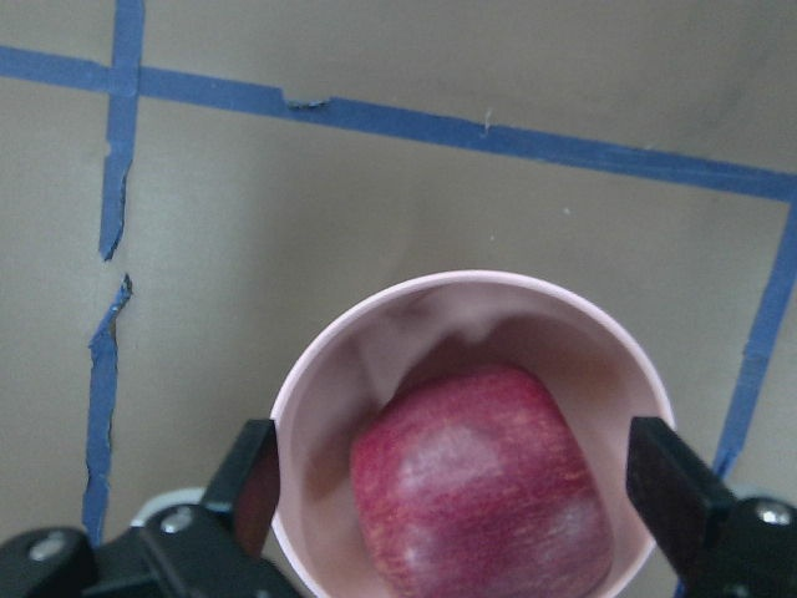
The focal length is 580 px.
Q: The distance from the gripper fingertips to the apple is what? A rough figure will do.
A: The straight-line distance between the gripper tips and the apple is 17 mm.
